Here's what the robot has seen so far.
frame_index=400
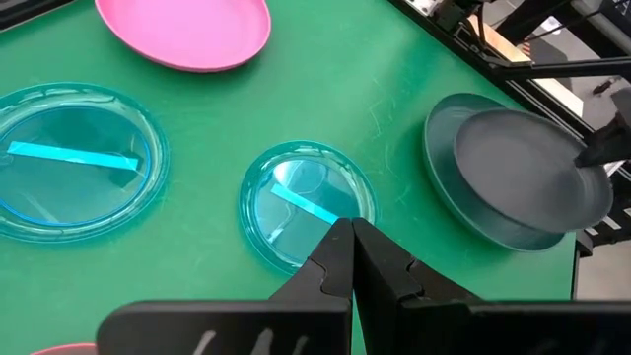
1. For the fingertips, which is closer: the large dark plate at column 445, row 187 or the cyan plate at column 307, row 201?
the cyan plate
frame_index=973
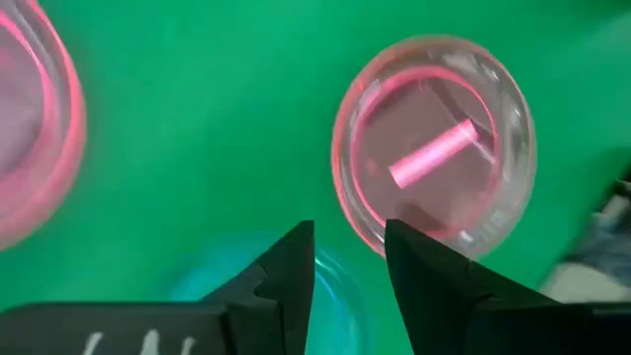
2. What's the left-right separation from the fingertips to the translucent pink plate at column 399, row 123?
right by 4.7 cm
